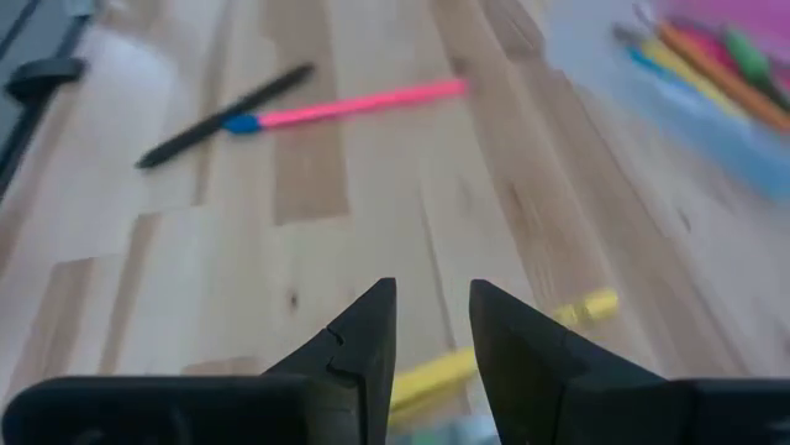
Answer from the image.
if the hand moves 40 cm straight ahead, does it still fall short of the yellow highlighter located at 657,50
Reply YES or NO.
NO

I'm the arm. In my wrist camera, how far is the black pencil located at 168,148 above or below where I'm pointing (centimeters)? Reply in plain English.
Looking through the wrist camera, the vertical separation between the gripper's forward line and the black pencil located at 168,148 is 0.9 cm up.

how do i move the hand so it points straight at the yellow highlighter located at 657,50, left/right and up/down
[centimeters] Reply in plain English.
For the TCP to aim directly at the yellow highlighter located at 657,50, the required in-plane correction is 16.8 cm to the right and 7.2 cm up.

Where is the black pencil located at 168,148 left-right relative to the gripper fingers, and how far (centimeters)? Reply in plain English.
The TCP must translate sideways to align with the black pencil located at 168,148, by 16.5 cm to the left.

